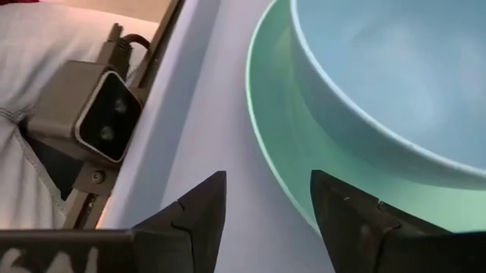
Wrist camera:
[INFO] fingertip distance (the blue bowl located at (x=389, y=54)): 128 mm
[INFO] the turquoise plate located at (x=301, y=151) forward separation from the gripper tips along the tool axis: 45 mm
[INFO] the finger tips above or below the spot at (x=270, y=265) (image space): above
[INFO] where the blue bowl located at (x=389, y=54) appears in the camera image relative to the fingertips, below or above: above
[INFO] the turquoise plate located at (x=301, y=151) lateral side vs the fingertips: right
